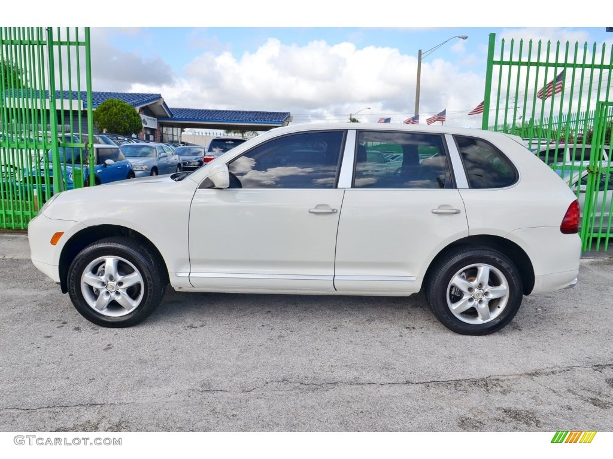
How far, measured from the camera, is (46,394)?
118 inches

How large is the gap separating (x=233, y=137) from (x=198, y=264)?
14.8 metres

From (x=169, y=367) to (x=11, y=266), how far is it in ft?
12.6

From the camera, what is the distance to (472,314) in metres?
4.08

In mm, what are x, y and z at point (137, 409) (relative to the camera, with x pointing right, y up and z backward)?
(-1026, -1091, -2855)

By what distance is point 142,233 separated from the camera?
392cm

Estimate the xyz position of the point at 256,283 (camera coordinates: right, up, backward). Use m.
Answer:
(-0.42, -0.45, -3.93)

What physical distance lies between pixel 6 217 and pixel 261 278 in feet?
18.7

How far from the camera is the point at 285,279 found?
12.9 feet

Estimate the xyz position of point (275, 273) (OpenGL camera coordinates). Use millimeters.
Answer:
(-262, -367, -3926)

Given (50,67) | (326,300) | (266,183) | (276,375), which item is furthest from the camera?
(50,67)

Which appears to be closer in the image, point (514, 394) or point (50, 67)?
point (514, 394)

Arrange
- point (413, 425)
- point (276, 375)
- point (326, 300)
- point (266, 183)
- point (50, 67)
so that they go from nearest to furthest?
point (413, 425), point (276, 375), point (266, 183), point (326, 300), point (50, 67)

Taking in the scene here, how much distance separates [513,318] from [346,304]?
1.54 m

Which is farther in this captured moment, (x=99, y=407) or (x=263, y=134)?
(x=263, y=134)

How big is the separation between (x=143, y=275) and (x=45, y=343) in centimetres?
91

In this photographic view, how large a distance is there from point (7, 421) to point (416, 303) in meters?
3.58

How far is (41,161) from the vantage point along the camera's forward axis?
7.75m

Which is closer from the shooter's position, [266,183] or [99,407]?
[99,407]

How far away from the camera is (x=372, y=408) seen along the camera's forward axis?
291cm

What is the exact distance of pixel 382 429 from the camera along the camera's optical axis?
2705mm

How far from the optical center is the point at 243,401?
117 inches

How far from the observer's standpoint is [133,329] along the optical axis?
4.04m
